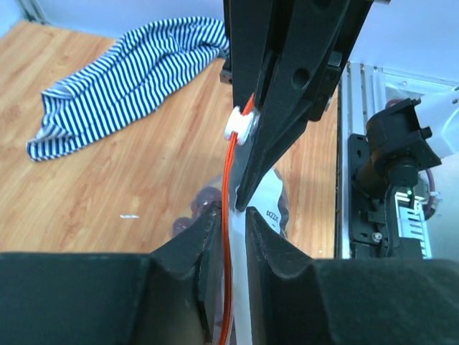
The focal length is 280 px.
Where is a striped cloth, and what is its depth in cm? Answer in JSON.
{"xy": [158, 57], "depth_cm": 53.8}
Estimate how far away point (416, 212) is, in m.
0.435
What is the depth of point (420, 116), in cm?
31.8
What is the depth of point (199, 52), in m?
0.557
